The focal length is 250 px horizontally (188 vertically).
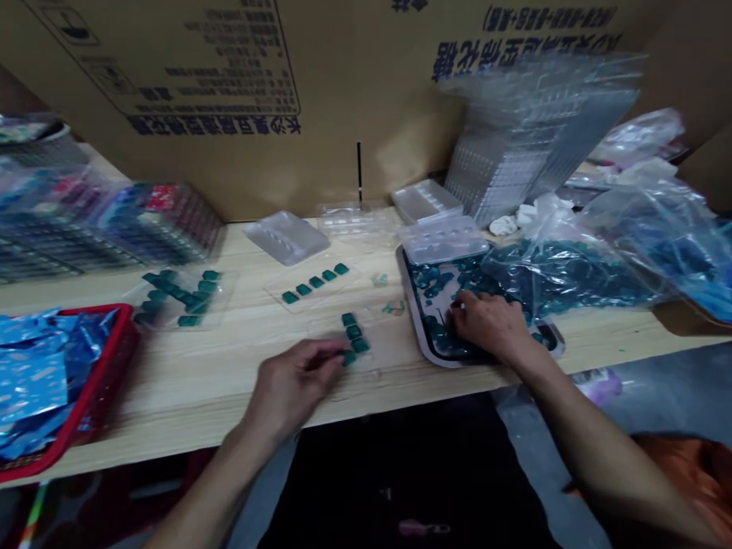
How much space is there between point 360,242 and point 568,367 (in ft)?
1.407

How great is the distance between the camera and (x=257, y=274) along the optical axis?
0.477m

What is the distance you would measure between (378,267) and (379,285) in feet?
0.185

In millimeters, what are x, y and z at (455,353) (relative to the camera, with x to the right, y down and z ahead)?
(129, 151, 356)

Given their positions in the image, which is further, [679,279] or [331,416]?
[679,279]

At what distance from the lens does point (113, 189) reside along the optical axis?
0.446 meters

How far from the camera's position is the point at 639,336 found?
363 mm

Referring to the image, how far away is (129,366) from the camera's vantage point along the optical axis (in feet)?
1.194

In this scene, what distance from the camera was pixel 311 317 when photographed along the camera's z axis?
40.9 cm

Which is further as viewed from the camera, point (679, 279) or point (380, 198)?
point (380, 198)

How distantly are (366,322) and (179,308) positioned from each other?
0.988 ft

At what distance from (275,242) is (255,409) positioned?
37.5 centimetres

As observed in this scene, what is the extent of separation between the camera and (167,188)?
1.480 ft

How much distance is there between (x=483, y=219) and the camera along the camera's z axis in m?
0.510

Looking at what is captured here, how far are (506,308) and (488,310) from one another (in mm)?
30

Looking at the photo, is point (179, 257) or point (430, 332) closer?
point (430, 332)

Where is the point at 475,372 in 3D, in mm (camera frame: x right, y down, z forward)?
(149, 176, 335)

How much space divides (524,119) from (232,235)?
577 mm

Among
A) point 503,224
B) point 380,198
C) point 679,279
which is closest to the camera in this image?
point 679,279

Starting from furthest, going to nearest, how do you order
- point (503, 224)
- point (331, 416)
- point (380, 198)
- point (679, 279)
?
point (380, 198), point (503, 224), point (679, 279), point (331, 416)

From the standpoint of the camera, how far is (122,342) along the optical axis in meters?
0.356

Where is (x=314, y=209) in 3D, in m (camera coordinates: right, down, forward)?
(-0.110, -0.185, 0.555)

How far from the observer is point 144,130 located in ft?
1.251
